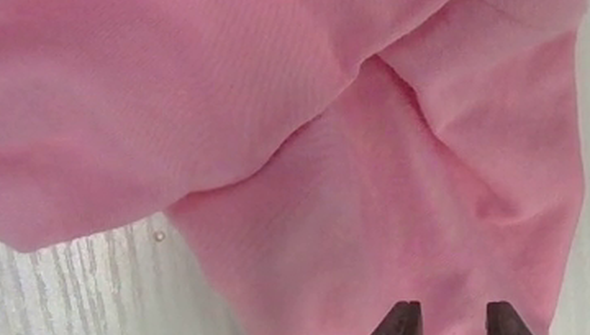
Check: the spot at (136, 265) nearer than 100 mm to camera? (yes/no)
No
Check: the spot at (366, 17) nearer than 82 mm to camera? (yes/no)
No
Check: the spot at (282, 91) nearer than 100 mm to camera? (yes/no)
No
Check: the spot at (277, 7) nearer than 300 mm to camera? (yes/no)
Yes
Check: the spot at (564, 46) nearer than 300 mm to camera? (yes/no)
Yes
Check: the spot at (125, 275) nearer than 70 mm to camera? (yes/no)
No
